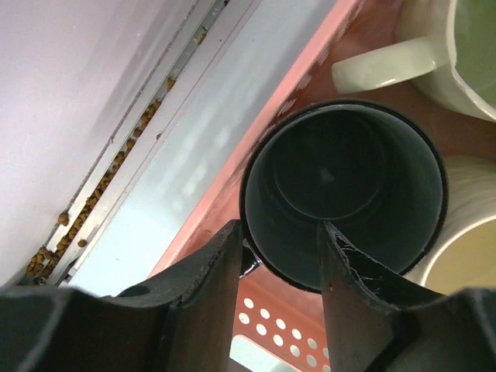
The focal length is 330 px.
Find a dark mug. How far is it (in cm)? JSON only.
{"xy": [343, 168], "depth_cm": 22.6}
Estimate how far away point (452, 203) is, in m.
0.164
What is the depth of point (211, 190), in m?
0.156
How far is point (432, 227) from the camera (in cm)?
14.9
